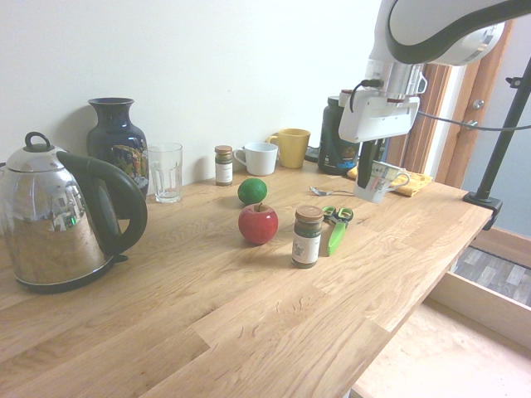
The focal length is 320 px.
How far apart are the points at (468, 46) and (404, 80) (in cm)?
10.7
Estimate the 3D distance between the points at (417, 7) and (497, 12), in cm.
8.2
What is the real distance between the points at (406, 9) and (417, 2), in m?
0.013
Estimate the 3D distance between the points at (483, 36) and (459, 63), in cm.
4.7
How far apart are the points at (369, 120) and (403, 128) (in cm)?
12.9
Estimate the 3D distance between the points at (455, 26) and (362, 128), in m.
0.190
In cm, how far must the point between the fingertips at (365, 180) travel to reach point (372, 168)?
3.1
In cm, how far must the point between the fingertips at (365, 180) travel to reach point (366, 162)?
4.2
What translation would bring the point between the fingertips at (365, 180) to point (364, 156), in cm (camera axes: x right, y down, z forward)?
-1.1, -4.3, -3.0
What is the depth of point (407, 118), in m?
0.618
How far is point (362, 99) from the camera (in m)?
0.507
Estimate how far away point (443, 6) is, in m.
0.367
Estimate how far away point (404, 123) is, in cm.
61.5
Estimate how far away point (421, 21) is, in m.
0.383
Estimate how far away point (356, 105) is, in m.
0.512
